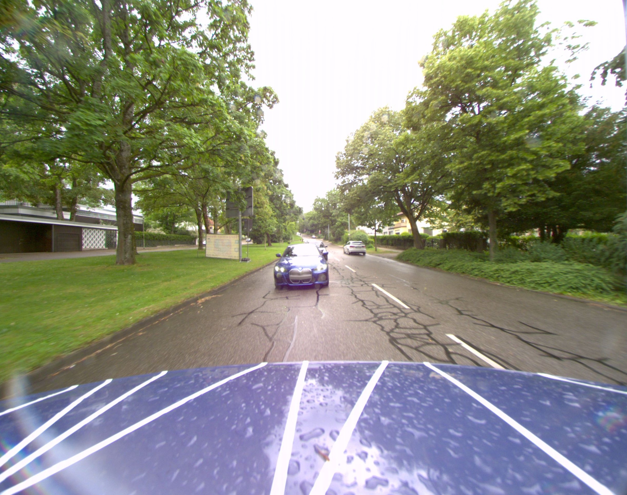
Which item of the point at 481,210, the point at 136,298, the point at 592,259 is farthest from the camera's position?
the point at 481,210

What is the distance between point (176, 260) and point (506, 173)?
696 inches

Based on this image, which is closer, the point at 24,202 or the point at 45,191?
the point at 45,191

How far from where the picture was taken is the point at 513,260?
9709 mm

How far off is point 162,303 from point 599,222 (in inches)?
696

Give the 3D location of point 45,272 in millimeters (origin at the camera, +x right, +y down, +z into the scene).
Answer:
(-10865, 1022, 9212)

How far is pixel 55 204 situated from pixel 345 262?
3868 centimetres

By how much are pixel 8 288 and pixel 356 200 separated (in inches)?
755

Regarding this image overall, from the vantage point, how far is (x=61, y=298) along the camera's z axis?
20.4 feet

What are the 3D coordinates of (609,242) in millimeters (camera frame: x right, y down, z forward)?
(7882, -149, 6558)

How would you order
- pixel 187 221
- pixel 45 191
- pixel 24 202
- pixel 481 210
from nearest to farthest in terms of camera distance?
pixel 481 210 < pixel 45 191 < pixel 24 202 < pixel 187 221

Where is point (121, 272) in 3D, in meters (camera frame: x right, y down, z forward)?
(-8.18, 1.05, 9.76)

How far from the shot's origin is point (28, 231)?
22.6 meters

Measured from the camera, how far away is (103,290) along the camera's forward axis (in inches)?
282

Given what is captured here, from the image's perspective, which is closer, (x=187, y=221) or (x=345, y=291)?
(x=345, y=291)

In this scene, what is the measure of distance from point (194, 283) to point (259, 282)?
2526 millimetres

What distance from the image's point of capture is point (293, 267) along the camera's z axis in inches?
298

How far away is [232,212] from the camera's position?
54.6ft

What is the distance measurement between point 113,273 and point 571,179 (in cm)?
2093

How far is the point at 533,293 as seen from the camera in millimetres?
7557

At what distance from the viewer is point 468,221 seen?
2408cm

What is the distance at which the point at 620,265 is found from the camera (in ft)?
21.2

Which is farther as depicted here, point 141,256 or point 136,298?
point 141,256
